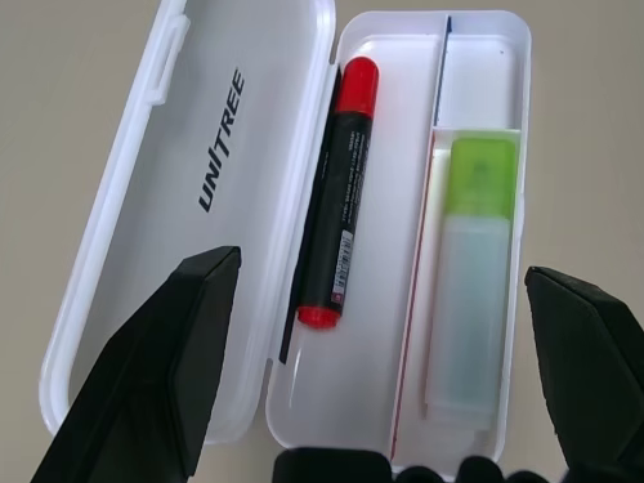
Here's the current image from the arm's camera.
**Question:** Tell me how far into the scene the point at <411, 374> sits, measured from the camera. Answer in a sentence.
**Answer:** Its depth is about 19.1 centimeters.

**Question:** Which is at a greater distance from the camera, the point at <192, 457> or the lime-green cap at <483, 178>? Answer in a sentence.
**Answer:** The lime-green cap at <483, 178> is the farther one.

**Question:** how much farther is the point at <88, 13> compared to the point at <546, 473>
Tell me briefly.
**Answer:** Close to 15.3 centimeters.

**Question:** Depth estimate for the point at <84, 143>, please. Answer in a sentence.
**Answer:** The depth is 28.2 centimeters.

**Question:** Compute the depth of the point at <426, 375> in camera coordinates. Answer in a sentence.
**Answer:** It's 18.9 centimeters away.

